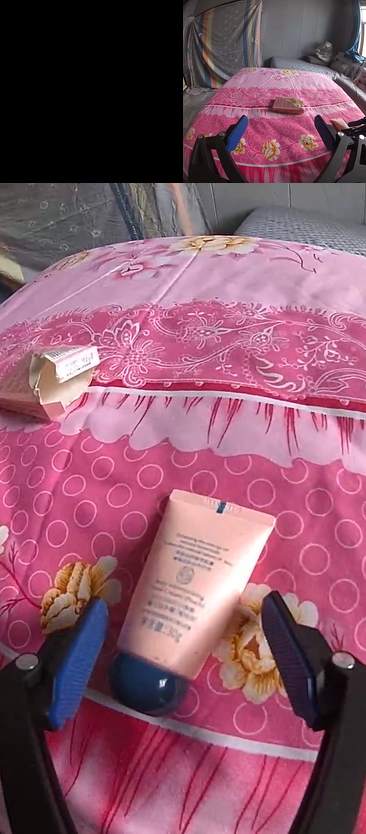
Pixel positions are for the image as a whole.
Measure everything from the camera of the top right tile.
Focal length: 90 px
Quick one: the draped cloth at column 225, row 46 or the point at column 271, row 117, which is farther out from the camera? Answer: The draped cloth at column 225, row 46.
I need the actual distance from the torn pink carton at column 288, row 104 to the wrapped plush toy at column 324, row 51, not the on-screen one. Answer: I'd say 192.7 cm.
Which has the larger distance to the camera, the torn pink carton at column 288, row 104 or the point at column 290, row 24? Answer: The point at column 290, row 24, I'd say.
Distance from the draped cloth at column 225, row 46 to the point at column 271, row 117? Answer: Approximately 145.7 cm.
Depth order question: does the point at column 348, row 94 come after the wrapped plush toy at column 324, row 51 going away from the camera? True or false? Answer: False.
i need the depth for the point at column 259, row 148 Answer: Maybe 16.1 cm.
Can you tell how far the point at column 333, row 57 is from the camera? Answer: That's 166.1 cm.
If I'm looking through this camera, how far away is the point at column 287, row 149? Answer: Close to 16.2 cm.
